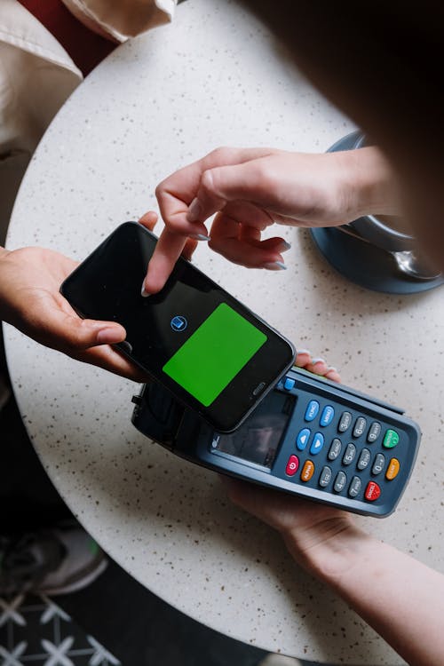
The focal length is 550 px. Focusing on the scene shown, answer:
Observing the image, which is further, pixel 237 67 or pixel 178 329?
pixel 237 67

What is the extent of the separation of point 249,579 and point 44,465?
0.73 ft

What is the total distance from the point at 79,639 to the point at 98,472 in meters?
0.68

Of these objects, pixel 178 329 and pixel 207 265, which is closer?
pixel 178 329

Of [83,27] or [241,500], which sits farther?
[83,27]

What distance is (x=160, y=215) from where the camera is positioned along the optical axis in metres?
0.54

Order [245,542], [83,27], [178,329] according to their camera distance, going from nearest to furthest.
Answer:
1. [178,329]
2. [245,542]
3. [83,27]

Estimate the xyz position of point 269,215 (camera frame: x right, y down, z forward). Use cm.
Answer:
(4, -11, 49)

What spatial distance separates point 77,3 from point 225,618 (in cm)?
66

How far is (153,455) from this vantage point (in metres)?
0.53

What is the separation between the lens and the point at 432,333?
543 mm

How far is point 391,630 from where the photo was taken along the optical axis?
0.49m

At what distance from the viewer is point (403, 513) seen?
53 cm

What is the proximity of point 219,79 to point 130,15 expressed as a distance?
11 centimetres

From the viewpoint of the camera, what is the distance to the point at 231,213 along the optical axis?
0.50 metres

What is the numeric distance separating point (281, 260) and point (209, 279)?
86mm

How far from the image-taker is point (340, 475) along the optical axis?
49 cm

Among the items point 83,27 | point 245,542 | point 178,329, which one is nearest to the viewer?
point 178,329

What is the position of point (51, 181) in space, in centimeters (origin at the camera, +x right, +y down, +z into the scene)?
(-17, -15, 55)

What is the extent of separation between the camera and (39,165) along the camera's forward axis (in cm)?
55

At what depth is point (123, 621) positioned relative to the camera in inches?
40.7

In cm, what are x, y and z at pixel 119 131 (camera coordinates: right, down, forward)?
(-10, -20, 56)

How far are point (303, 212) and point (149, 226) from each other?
0.13m
